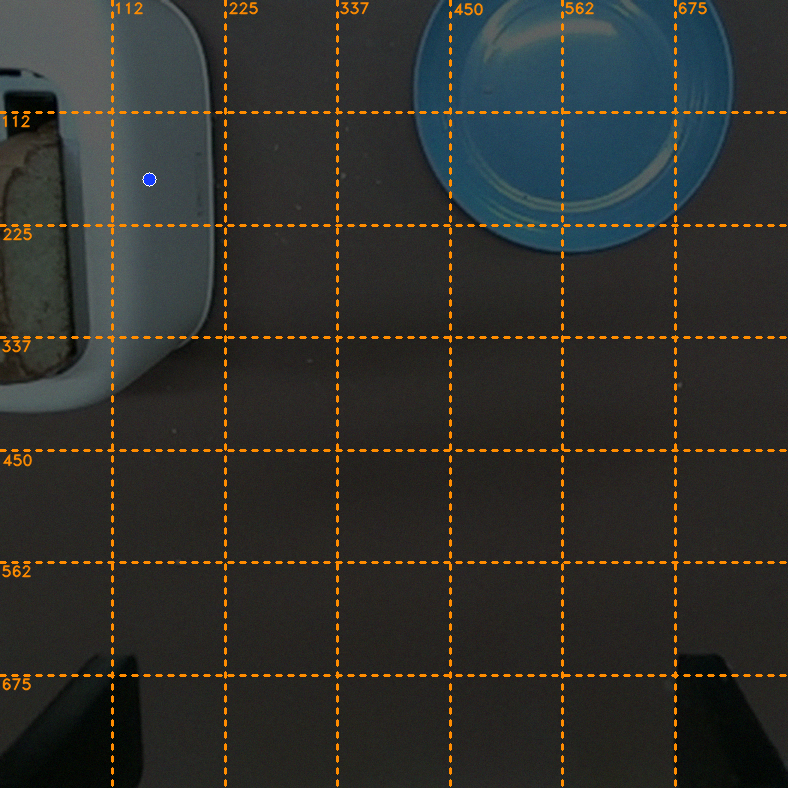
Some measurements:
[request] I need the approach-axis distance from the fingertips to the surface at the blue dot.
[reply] About 31.2 centimetres.
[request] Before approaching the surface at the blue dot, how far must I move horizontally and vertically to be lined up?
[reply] 15.4 centimetres left and 11.2 centimetres up.
